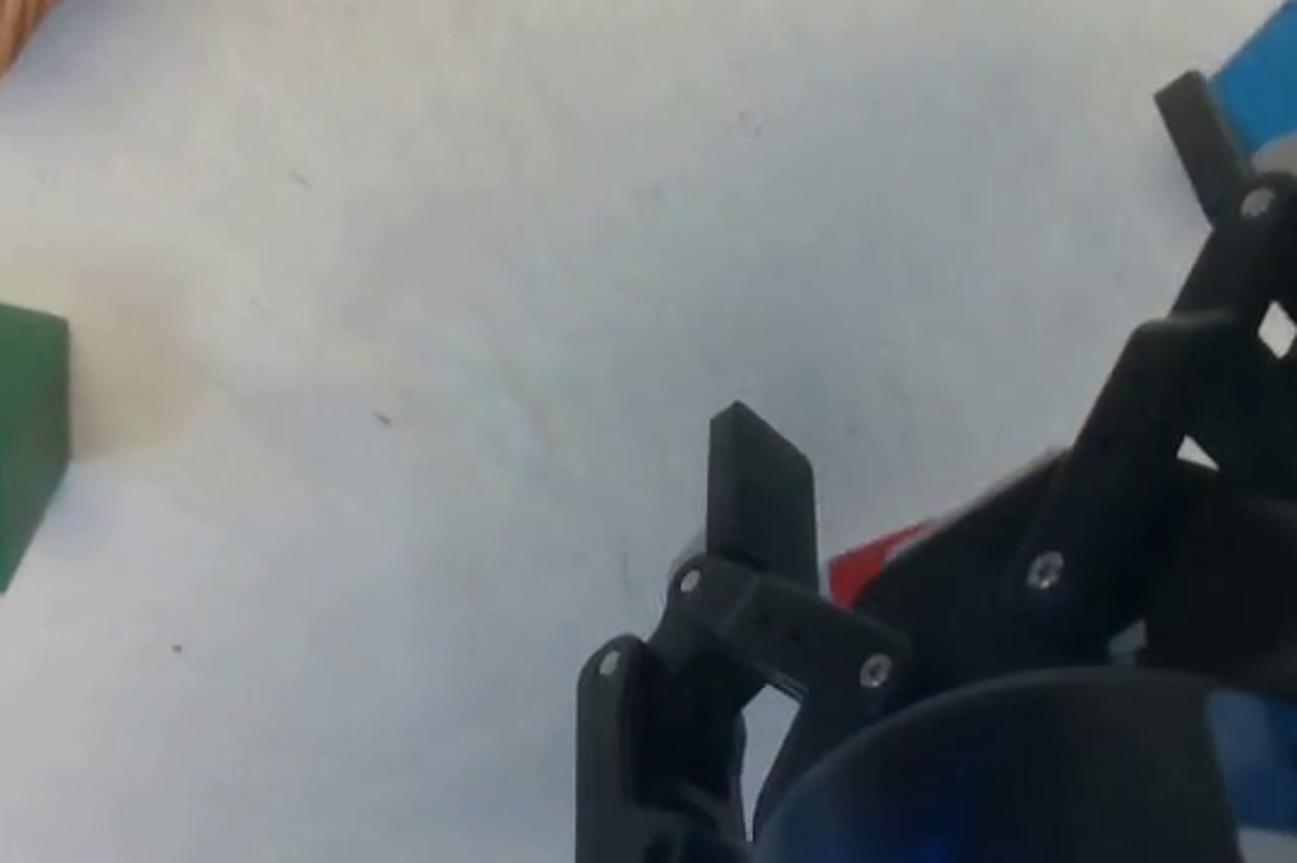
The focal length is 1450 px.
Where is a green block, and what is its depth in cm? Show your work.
Position in the image: (15, 351)
Edge pixels: (14, 308), (14, 574)
Size in the image = 574 - 308 = 266 px
Physical size ~ 6.5 cm
Depth = focal length * physical size / size in the image = 1450 * 6.5 / 266 = 35.4 cm
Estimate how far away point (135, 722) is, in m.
0.458
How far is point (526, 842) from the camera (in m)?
0.501
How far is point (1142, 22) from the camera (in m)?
0.319
